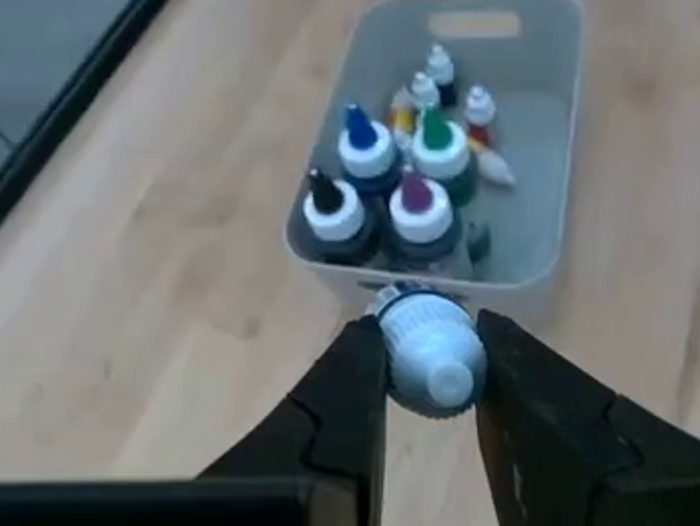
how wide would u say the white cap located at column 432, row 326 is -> About 0.5 inches
